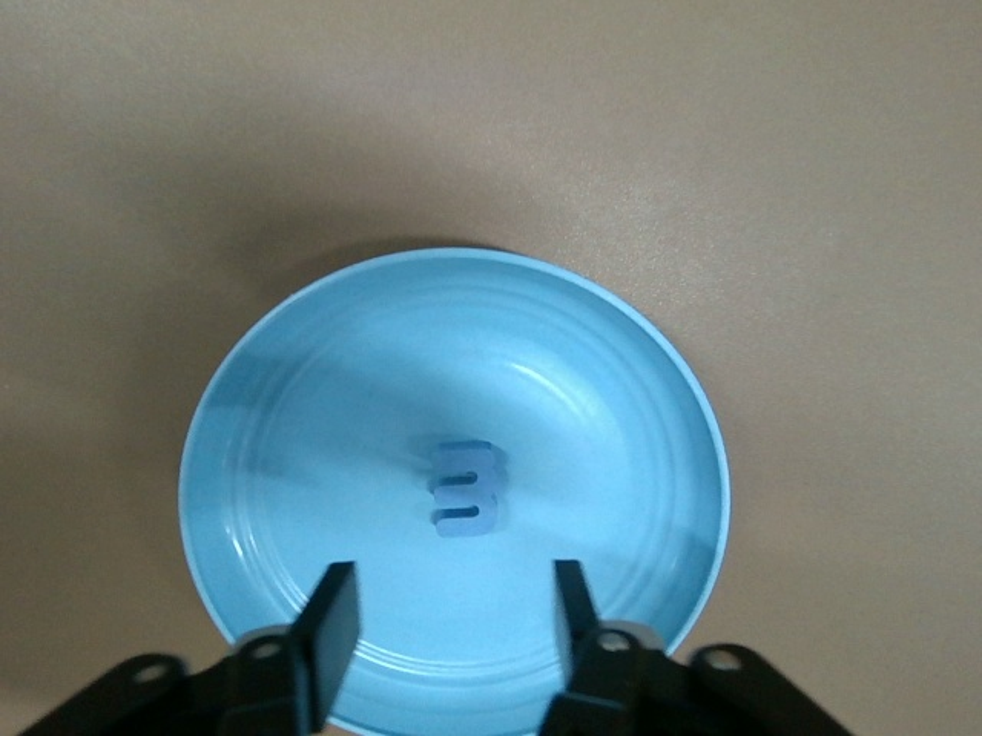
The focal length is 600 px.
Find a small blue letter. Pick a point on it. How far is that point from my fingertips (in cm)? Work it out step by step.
Where the fingertips would meet: at (455, 586), depth: about 16.4 cm
Small blue letter: at (467, 491), depth: about 22.4 cm
Ahead = object depth - fingertip depth = 22.4 - 16.4 = 6.0 cm
Right of the fingertips: about 0.0 cm
Down from the fingertips: about -1.4 cm
Straight-line distance = sqrt(ahead^2 + right^2 + down^2) = sqrt(6.0^2 + 0.0^2 + (-1.4)^2) = 6.2 cm
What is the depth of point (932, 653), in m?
0.26
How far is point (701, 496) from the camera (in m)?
0.22
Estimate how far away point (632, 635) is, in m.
0.12
